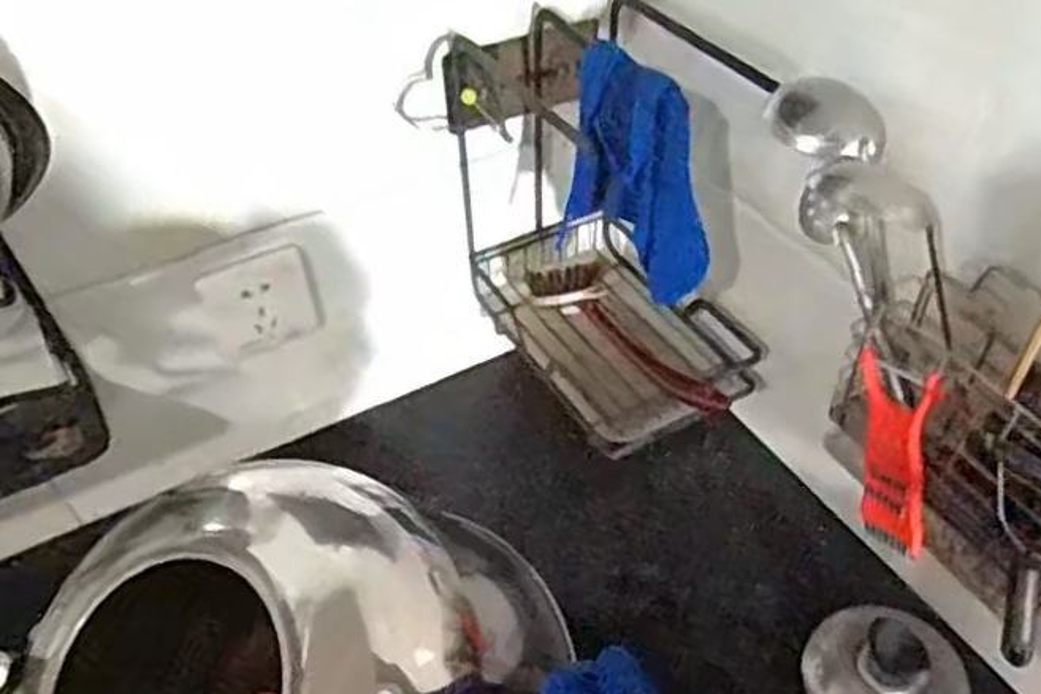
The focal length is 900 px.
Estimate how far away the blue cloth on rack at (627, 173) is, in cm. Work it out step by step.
Edge pixels: (620, 47), (657, 303)
Physical size ≈ 19.1 cm
Size in pixels = √((657 − 620)² + (303 − 47)²) = 259 px
Distance from the camera = focal length × physical size ÷ size in pixels = 900 × 19.1 ÷ 259 = 66.4 cm
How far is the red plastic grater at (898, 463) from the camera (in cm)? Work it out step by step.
Edge pixels: (870, 340), (870, 530)
Physical size ≈ 12.8 cm
Size in pixels = 530 − 340 = 190 px
Distance from the camera = focal length × physical size ÷ size in pixels = 900 × 12.8 ÷ 190 = 60.6 cm
